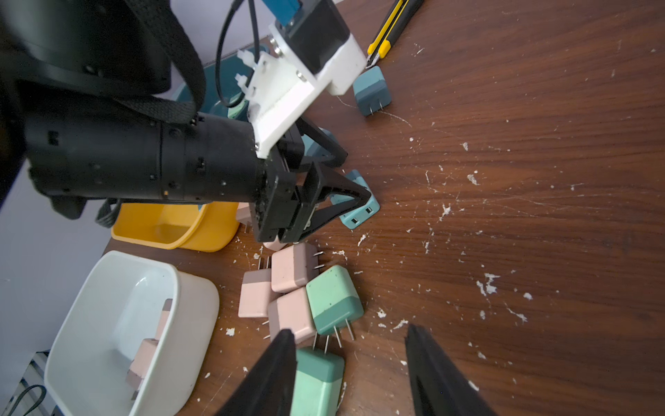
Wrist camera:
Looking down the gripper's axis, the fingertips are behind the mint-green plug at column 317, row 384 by 1.9 in.
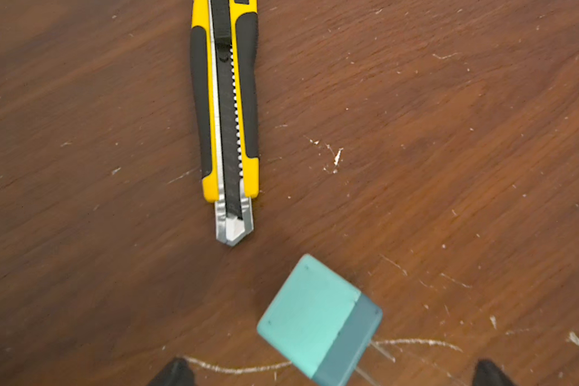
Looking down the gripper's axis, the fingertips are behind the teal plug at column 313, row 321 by 2.2 in.
